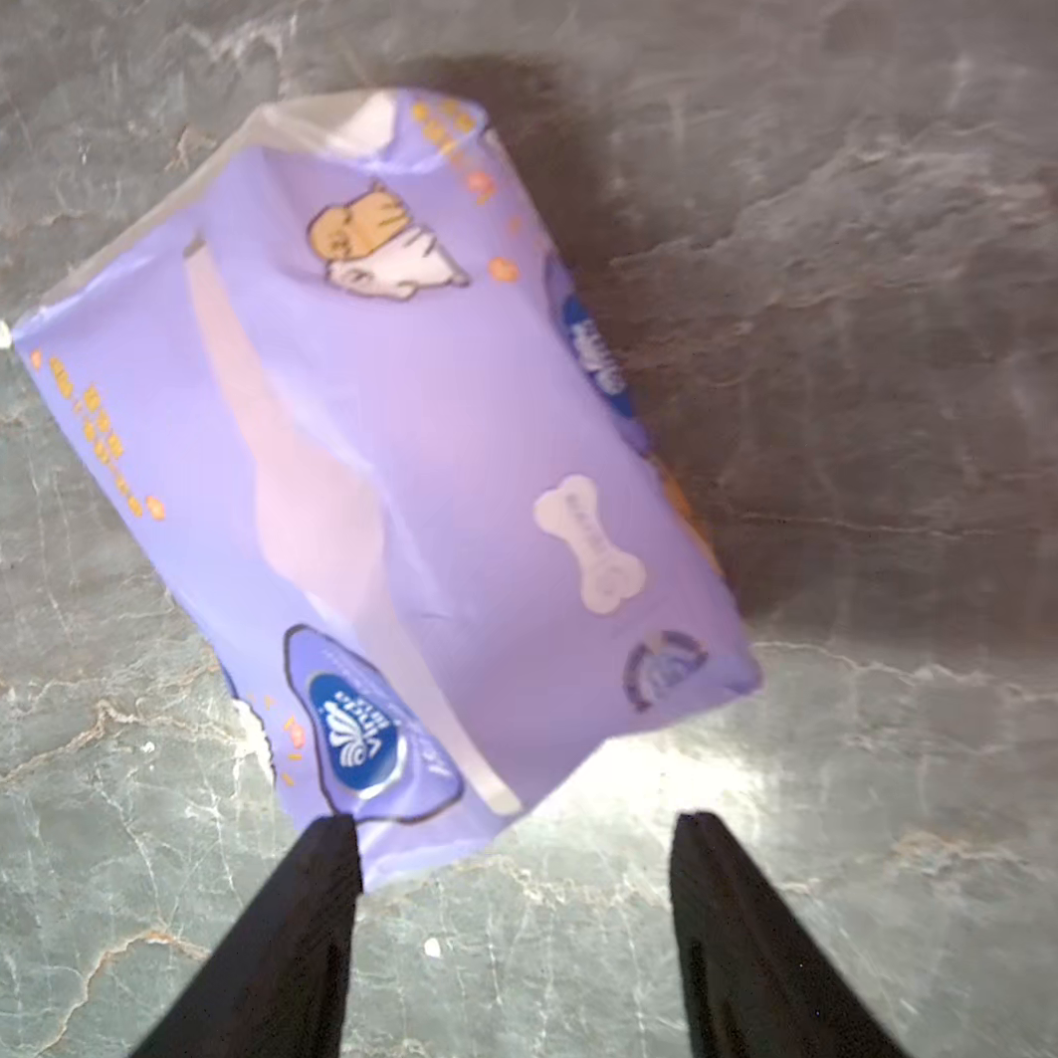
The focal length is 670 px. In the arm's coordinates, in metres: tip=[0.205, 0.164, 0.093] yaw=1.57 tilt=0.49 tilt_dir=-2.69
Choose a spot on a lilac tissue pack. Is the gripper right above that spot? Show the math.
Lilac tissue pack: pixel (327, 373)
Spot straight below the gripper: (534, 793)
Offset right in the image ≈ -0.036 m
Offset up in the image ≈ 0.066 m
Image right, in the arm's axes = (cos(yaw), sin(yaw)) = (cos(1.57), sin(1.57)) = (0.001, 1.000)
Image up, in the arm's axes = (-sin(yaw), cos(yaw)) = (-1.000, 0.001)
Move = offset right × image right + offset up × image up = -0.036 × (0.001, 1.000) + 0.066 × (-1.000, 0.001) = (-0.066, -0.036) m
Goal = tip + move = (0.205, 0.164) + (-0.066, -0.036) = (0.139, 0.128) m
Length of the move = √((-0.066)² + (-0.036)²) = 0.075 m
Lined up (within 0.02 m)? 0.075 ≥ 0.02, so no
